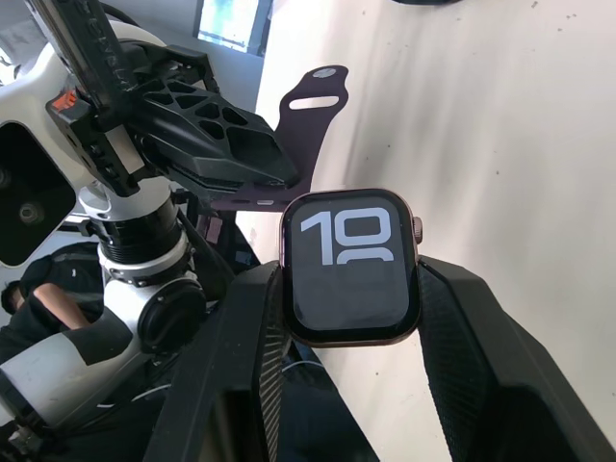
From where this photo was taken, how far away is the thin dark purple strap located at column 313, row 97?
approx. 15.3 centimetres

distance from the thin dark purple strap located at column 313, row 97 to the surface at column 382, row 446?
approx. 18.0 centimetres

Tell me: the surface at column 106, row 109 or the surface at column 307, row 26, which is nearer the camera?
the surface at column 106, row 109

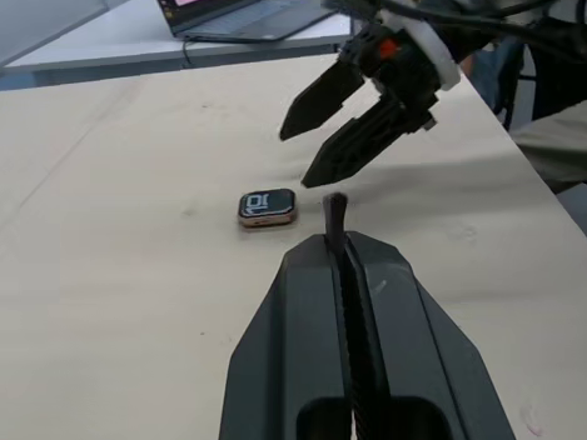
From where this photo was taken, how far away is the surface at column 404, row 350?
approx. 6.5 centimetres

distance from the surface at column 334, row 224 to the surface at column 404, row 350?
approx. 3.3 centimetres

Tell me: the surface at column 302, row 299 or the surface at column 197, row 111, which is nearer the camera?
the surface at column 302, row 299

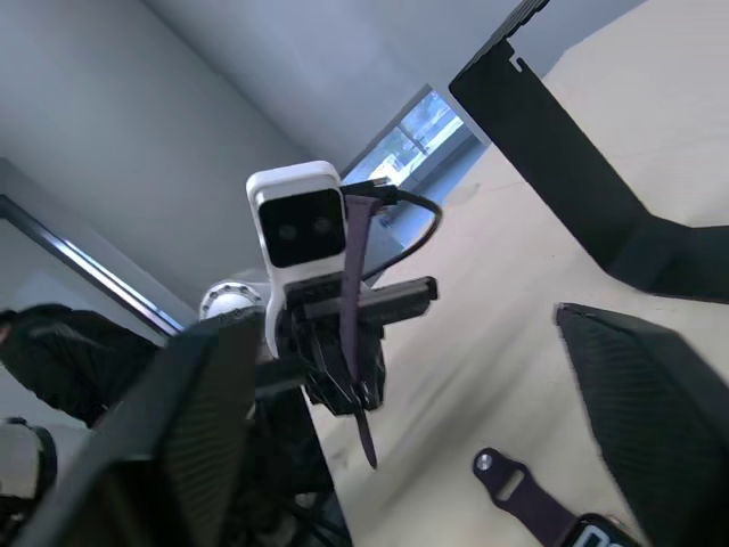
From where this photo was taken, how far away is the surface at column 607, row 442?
approx. 8.4 centimetres

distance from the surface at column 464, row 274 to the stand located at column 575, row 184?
approx. 24.8 centimetres

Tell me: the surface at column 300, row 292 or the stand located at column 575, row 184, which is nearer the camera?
the surface at column 300, row 292

